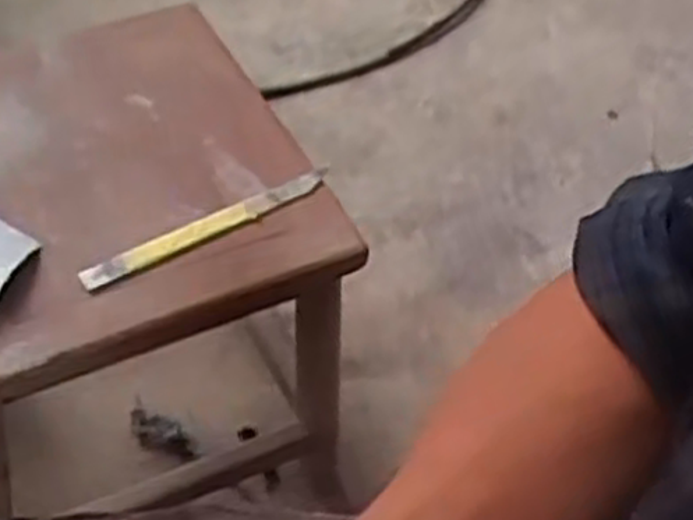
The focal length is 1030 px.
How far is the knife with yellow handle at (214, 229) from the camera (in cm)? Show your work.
Opposite edges: (81, 285), (324, 175)
Physical size ≈ 16.7 cm
Size in the image = √((324 - 81)² + (285 - 175)²) = 267 px
Distance from the camera = focal length · physical size / size in the image = 1030 · 16.7 / 267 = 64.4 cm
